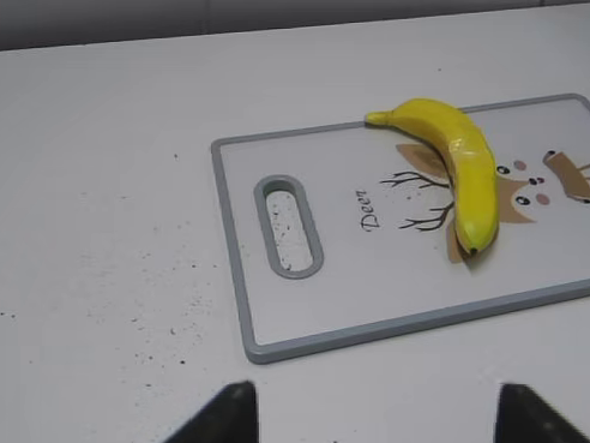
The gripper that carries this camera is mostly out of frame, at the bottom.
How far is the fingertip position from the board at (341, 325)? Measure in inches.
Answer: 11.3
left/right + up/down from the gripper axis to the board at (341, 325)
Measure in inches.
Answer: 0.9 to the left, then 4.2 down
